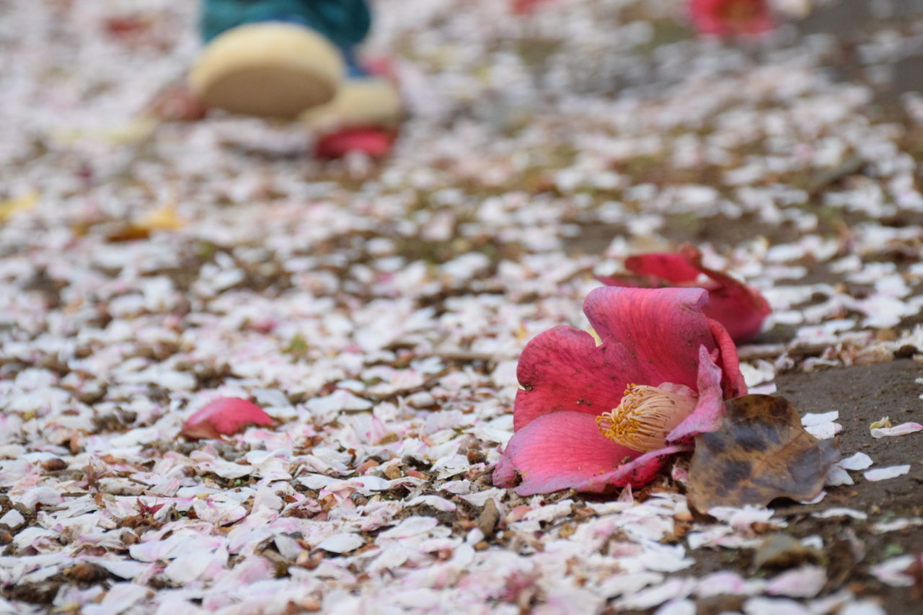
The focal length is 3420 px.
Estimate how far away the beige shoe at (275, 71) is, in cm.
159.1
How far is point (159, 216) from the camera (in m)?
1.422
